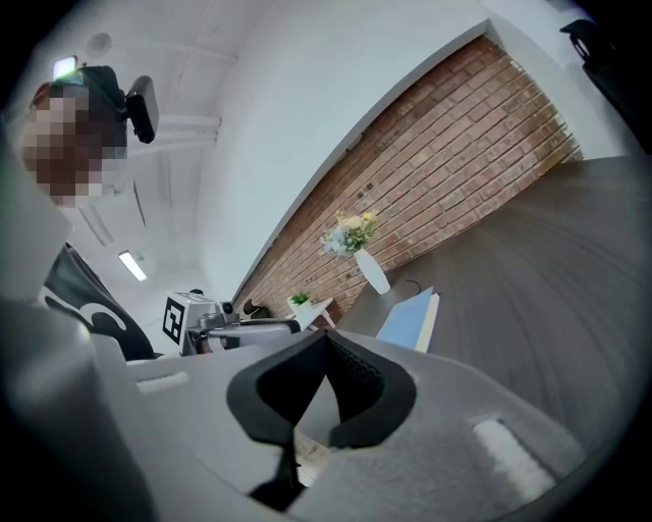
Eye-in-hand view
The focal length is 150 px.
estimated depth of the notebook seen at (409, 321) = 33 centimetres.
nearer the camera, the point at (233, 197) or the point at (414, 198) = The point at (414, 198).
the point at (233, 197) to the notebook seen at (409, 321) straight line = 165 centimetres.
sensor-to-point at (437, 270) distance = 47 centimetres.
camera-nearest of the point at (281, 241) and the point at (260, 334) = The point at (260, 334).
spatial distance the point at (225, 276) to the point at (281, 241) = 167 centimetres.
the point at (429, 341) observed depth = 25 centimetres.
